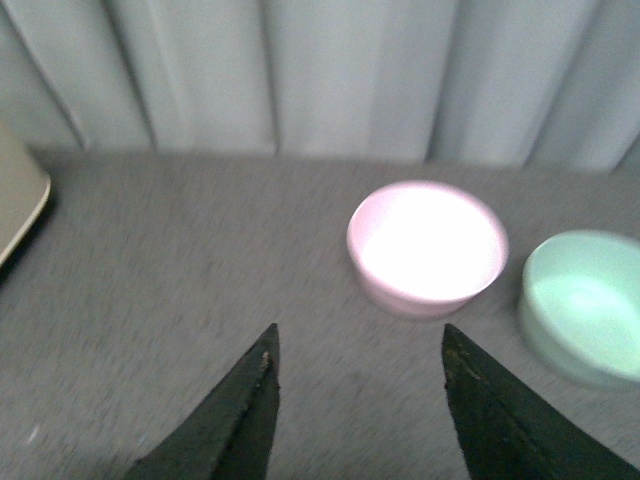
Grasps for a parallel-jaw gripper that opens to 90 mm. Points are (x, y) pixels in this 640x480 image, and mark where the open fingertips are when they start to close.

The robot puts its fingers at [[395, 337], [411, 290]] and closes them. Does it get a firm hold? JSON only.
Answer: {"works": true}

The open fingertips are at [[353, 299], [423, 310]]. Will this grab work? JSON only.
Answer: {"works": false, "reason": "finger_hits_object"}

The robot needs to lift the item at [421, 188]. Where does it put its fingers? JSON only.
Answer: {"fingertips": [[334, 231], [403, 258]]}

